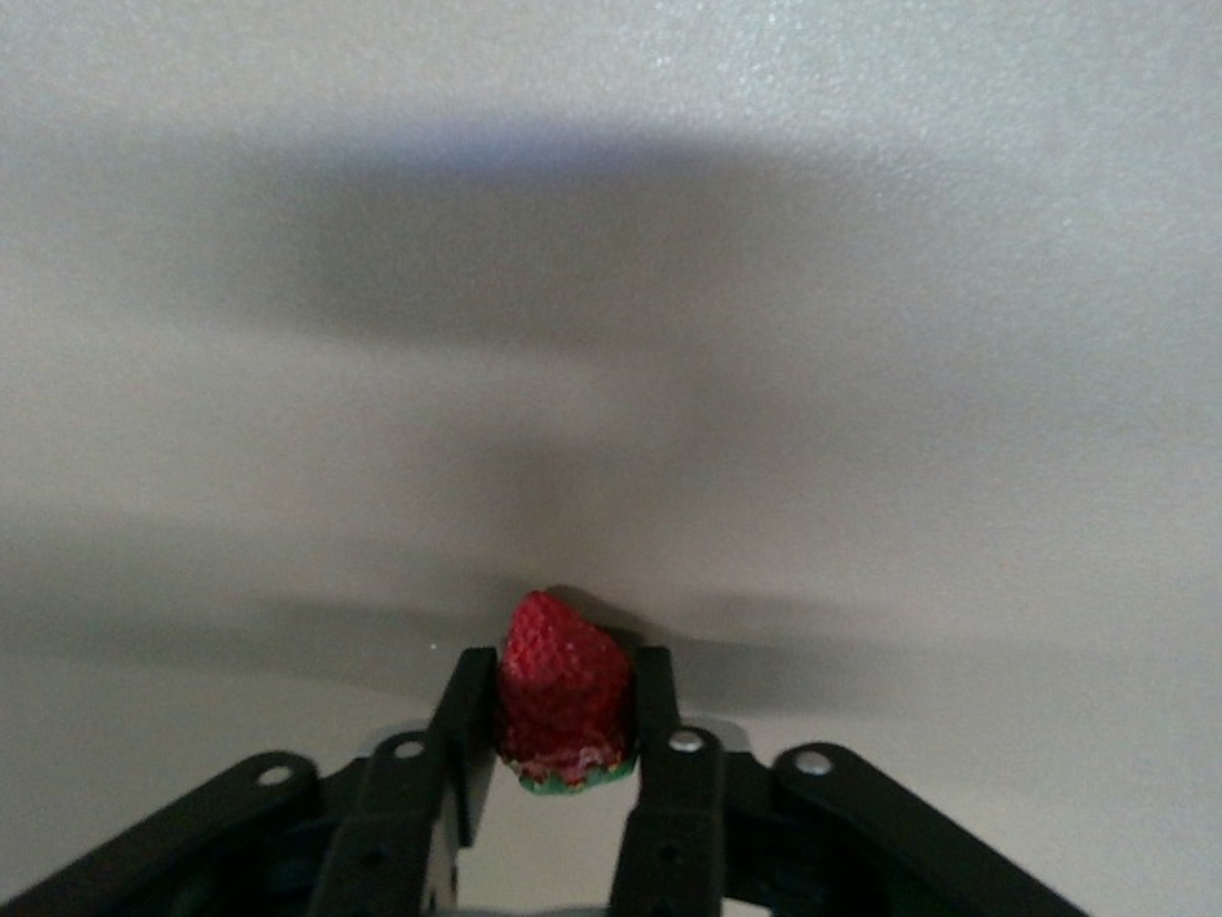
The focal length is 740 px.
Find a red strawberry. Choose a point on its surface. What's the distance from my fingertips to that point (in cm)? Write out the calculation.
Where the fingertips would meet: at (566, 730), depth ≈ 16.4 cm
Red strawberry: at (566, 740), depth ≈ 13.2 cm
Forward = object depth - fingertip depth = 13.2 - 16.4 = -3.2 cm
Right of the fingertips ≈ 0.2 cm
Down from the fingertips ≈ -1.0 cm
Distance = sqrt(forward^2 + right^2 + down^2) = sqrt((-3.2)^2 + 0.2^2 + (-1.0)^2) = 3.4 cm
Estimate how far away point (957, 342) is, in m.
0.123
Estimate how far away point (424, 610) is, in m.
0.152
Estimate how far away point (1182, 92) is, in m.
0.107
